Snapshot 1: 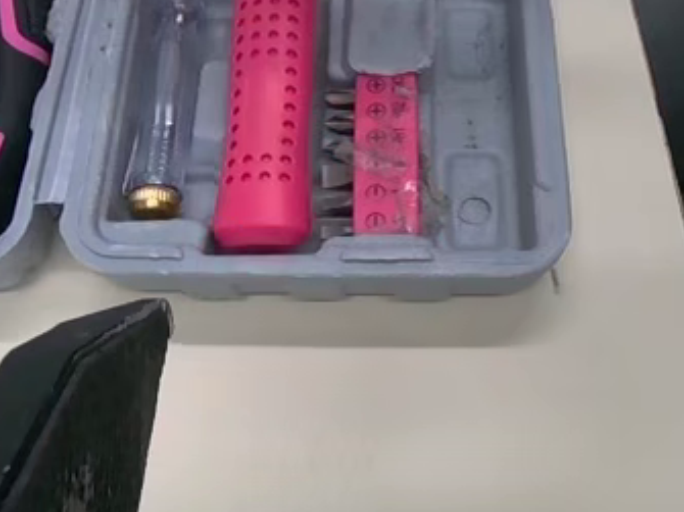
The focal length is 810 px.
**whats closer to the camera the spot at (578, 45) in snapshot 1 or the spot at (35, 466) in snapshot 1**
Looking at the spot at (578, 45) in snapshot 1 and the spot at (35, 466) in snapshot 1, what sits nearer the lens is the spot at (35, 466) in snapshot 1.

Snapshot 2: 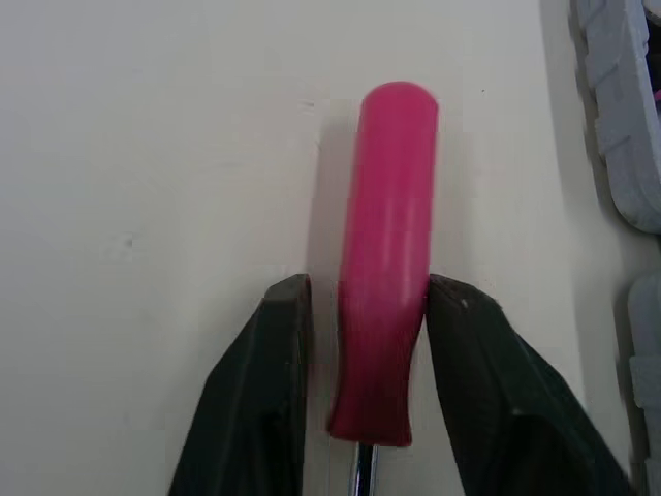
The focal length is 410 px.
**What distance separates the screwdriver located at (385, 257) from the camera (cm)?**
The screwdriver located at (385, 257) has a depth from the camera of 8.9 cm.

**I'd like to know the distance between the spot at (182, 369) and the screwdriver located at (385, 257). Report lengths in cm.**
The estimated distance from the screwdriver located at (385, 257) to the spot at (182, 369) is 5.3 cm.

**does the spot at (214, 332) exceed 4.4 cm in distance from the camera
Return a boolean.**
True

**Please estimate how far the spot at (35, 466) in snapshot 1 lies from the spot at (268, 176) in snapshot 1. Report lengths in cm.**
Taking depth into account, the spot at (35, 466) in snapshot 1 and the spot at (268, 176) in snapshot 1 are 13.6 cm apart.

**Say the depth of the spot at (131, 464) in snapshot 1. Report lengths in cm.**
The image puts the spot at (131, 464) in snapshot 1 at a depth of 8.7 cm.

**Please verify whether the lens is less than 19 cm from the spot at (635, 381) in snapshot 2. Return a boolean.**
True

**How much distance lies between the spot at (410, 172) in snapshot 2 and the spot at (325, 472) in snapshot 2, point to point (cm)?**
Straight-line distance, the spot at (410, 172) in snapshot 2 to the spot at (325, 472) in snapshot 2: 7.2 cm.

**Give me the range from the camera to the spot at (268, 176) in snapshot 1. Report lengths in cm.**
Measured from the camera, the spot at (268, 176) in snapshot 1 is 19.5 cm away.

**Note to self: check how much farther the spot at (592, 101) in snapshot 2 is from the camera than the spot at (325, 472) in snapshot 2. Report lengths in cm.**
How much farther the spot at (592, 101) in snapshot 2 is than the spot at (325, 472) in snapshot 2 from the camera: 4.7 cm.

